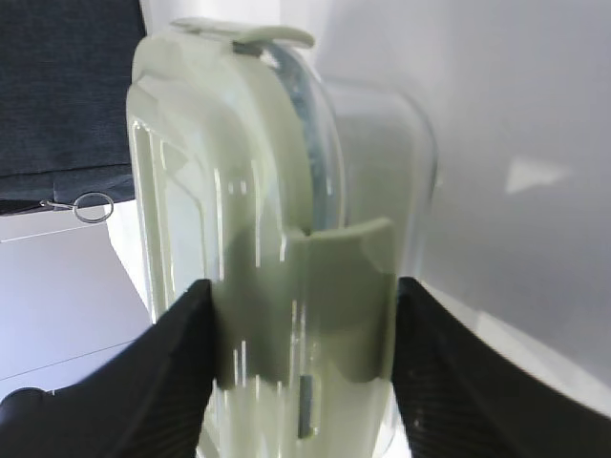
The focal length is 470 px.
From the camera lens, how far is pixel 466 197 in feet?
0.401

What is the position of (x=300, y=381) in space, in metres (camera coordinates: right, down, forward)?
(-0.002, 0.035, 0.096)

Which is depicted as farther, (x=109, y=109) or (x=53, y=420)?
(x=109, y=109)

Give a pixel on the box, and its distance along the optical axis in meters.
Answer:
(267, 267), 0.092 meters

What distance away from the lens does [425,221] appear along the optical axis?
0.136m

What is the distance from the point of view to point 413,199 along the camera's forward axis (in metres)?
0.138

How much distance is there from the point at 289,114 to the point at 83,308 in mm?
1277

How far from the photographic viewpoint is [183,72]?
114 mm

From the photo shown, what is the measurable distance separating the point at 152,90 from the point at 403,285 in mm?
83

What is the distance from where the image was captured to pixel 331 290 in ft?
0.295

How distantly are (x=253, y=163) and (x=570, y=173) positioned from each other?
0.212 ft

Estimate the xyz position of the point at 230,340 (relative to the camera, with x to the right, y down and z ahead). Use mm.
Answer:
(-17, 28, 104)

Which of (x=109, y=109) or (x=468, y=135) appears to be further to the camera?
(x=109, y=109)

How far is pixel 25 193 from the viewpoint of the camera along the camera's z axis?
1.178 feet

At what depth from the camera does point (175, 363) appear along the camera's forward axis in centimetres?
8.3

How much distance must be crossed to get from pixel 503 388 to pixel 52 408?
2.63 inches

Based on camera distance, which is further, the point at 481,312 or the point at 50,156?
the point at 50,156

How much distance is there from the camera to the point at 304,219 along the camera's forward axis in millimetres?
89
